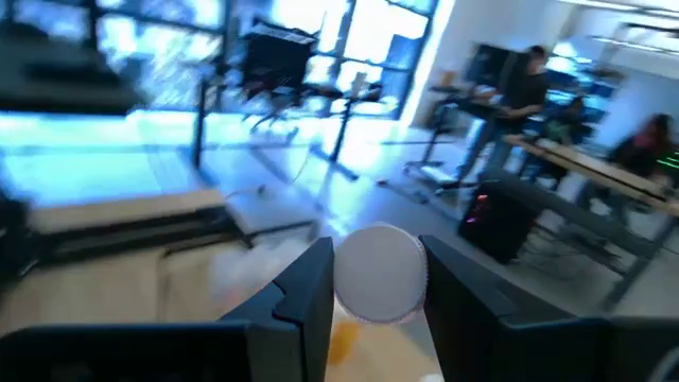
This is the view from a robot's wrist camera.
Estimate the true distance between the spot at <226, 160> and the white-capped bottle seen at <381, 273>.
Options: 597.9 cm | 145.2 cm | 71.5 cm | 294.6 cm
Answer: 294.6 cm
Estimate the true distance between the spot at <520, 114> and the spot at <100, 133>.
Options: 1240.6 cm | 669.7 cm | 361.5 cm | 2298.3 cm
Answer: 361.5 cm
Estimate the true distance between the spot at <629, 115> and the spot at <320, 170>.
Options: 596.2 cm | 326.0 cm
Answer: 326.0 cm
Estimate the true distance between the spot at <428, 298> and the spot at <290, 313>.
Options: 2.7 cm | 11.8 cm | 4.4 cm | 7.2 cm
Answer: 4.4 cm
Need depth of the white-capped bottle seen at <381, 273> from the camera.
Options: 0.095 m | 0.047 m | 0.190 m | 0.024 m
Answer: 0.095 m
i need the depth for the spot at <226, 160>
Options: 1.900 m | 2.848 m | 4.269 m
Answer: 2.848 m
